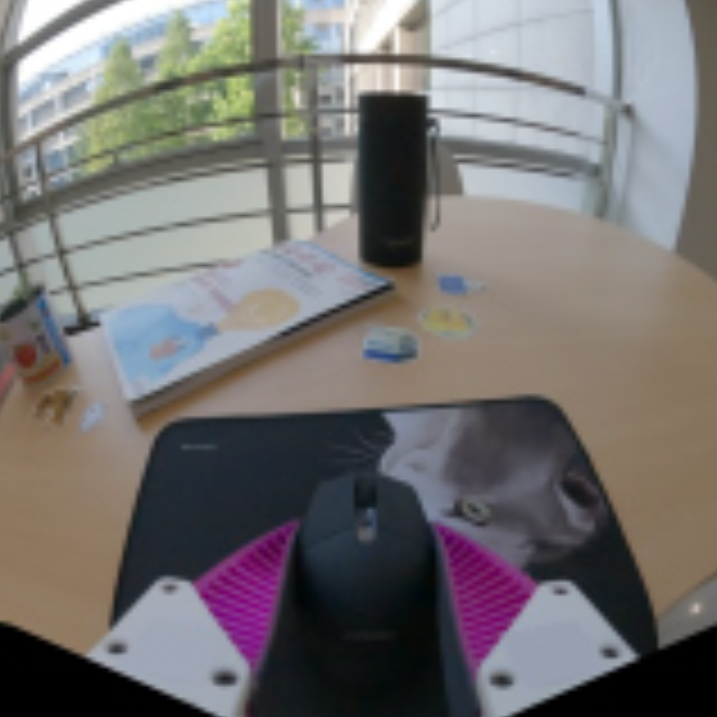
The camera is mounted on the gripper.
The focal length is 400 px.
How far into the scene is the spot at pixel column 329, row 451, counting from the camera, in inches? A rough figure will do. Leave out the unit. 10
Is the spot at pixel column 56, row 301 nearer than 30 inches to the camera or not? no
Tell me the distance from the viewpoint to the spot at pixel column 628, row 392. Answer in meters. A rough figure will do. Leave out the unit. 0.29
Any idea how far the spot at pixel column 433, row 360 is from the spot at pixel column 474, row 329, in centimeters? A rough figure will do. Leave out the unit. 7
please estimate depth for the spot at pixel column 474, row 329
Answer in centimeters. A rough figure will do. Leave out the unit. 36
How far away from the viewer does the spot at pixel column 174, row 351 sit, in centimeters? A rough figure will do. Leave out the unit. 33
